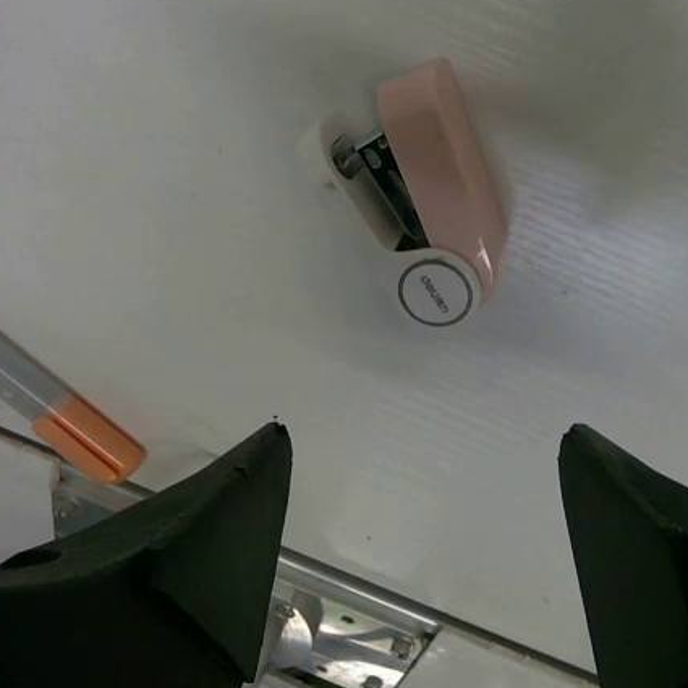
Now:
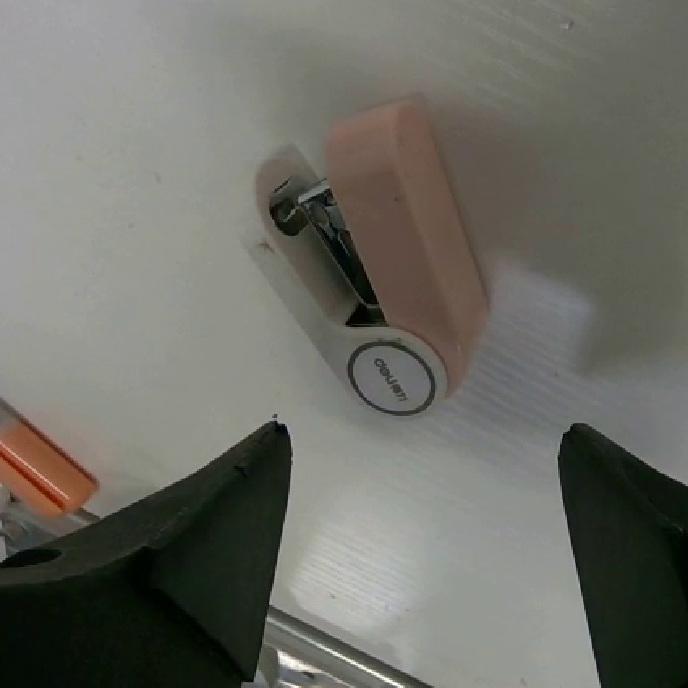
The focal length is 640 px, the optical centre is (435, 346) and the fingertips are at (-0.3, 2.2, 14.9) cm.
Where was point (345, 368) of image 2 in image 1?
[396, 288]
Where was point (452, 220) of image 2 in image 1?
[476, 160]
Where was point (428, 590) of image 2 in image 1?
[457, 517]
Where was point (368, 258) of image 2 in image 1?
[415, 190]
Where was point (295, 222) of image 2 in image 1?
[351, 167]
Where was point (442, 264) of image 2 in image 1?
[474, 192]
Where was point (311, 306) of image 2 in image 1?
[369, 236]
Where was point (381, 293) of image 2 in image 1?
[424, 220]
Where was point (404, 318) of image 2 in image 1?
[444, 240]
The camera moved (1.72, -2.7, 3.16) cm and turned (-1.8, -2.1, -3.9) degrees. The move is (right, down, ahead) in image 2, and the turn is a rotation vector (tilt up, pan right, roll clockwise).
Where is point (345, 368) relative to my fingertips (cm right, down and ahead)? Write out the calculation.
Same point in image 1: (396, 288)
Lens distortion: small
With the camera's turn undone = (396, 288) rotated by (1.8, 2.1, 3.9) degrees = (424, 266)
Disparity in y = 266 - 368 = -102 px
Pixels from centre = 266 - 346 = -80 px
Depth = (focal length × move down - pixels from centre × move ahead) / disparity = (640 × (-2.7) - (-80) × 3.16) / (-102) = (-1728 - (-252.8)) / (-102) = -1475.2 / (-102) = 14.5 cm
Right of the camera = (x - centre x) × depth / focal length = (345 - 435) × 14.5 / 640 = -2.0 cm
Down from the camera = (y - centre y) × depth / focal length = (368 - 346) × 14.5 / 640 = 0.5 cm
From the fingertips = (right, down, depth) - fingertips = (-2.0, 0.5, 14.5) - (-0.3, 2.2, 14.9) = (-1.7, -1.7, -0.4) cm
Between the fingers? maybe
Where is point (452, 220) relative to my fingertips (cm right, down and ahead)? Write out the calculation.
Same point in image 1: (476, 160)
Lens distortion: small
With the camera's turn undone = (476, 160) rotated by (1.8, 2.1, 3.9) degrees = (514, 141)
Disparity in y = 141 - 220 = -79 px
Pixels from centre = 141 - 346 = -205 px
Depth = (focal length × move down - pixels from centre × move ahead) / disparity = (640 × (-2.7) - (-205) × 3.16) / (-79) = (-1728 - (-647.8)) / (-79) = -1080.2 / (-79) = 13.7 cm
Right of the camera = (x - centre x) × depth / focal length = (452 - 435) × 13.7 / 640 = 0.4 cm
Down from the camera = (y - centre y) × depth / focal length = (220 - 346) × 13.7 / 640 = -2.7 cm
From the fingertips = (right, down, depth) - fingertips = (0.4, -2.7, 13.7) - (-0.3, 2.2, 14.9) = (0.7, -4.9, -1.2) cm
Between the fingers? no
